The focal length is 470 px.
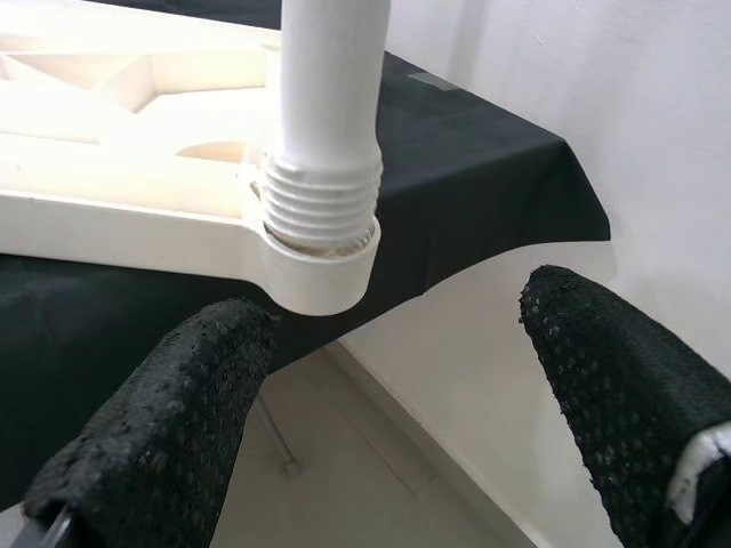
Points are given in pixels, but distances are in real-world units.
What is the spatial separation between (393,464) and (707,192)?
672 mm

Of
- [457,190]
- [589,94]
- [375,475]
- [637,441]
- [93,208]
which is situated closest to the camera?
[637,441]

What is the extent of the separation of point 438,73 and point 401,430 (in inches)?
25.32

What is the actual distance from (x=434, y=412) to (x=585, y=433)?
835 millimetres

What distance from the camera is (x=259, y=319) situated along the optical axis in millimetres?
93

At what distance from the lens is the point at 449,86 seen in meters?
0.523

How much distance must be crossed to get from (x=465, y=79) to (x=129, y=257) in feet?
1.596

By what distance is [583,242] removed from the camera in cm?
51.4

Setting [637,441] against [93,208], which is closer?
[637,441]

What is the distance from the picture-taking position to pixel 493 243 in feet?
1.383

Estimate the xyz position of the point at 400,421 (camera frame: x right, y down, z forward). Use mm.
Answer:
(60, 292, 908)

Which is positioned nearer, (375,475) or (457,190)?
(457,190)

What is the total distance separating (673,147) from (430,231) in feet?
0.840

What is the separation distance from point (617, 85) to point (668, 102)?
50mm

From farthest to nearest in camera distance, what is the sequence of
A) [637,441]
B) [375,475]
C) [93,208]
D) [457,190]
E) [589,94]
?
[375,475] > [589,94] > [457,190] > [93,208] > [637,441]

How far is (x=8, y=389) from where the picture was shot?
22.0cm

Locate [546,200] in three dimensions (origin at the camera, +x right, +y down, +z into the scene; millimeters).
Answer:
(174, -72, 454)

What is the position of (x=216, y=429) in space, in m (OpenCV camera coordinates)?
(-0.024, 0.024, 0.071)

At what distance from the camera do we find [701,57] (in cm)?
38.9

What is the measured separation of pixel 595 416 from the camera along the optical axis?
73mm

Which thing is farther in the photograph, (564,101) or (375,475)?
(375,475)

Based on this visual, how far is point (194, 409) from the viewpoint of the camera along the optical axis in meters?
0.065

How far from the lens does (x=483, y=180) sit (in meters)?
0.376
